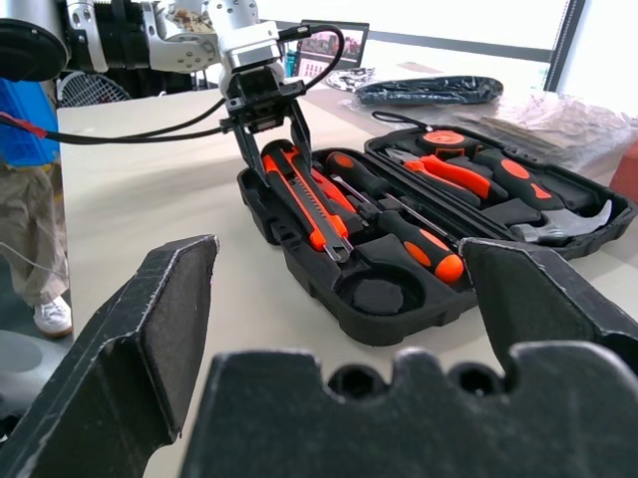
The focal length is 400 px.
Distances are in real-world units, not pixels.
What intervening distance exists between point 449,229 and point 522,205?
0.243 feet

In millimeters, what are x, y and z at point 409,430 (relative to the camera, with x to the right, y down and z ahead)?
(11, 22, 45)

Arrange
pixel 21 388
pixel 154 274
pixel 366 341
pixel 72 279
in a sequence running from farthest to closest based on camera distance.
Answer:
pixel 21 388 > pixel 72 279 > pixel 366 341 > pixel 154 274

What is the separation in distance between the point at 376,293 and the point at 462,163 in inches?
8.30

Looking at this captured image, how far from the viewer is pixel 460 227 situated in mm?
317

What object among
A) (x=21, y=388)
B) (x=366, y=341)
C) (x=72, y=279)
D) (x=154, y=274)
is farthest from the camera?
(x=21, y=388)

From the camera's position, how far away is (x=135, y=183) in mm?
428

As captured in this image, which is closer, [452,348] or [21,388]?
[452,348]

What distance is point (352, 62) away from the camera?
1.072 meters

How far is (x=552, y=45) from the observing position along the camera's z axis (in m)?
0.909

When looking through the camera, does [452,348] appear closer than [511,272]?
No

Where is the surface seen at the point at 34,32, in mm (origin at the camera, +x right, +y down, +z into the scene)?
(-214, -155, 300)

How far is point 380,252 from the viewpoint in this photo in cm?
29.0

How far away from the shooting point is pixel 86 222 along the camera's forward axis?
36.4cm

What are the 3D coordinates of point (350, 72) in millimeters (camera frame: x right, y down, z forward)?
(74, -351, 849)

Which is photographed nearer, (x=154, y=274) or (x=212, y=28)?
(x=154, y=274)

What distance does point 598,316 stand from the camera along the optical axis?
6.1 cm

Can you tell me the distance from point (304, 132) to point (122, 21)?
0.176 metres

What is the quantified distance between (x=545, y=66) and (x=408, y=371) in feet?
3.619

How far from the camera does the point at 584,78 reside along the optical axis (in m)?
0.864

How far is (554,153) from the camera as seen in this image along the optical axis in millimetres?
463

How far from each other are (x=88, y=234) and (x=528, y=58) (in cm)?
102.0

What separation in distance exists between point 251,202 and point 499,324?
0.922 feet
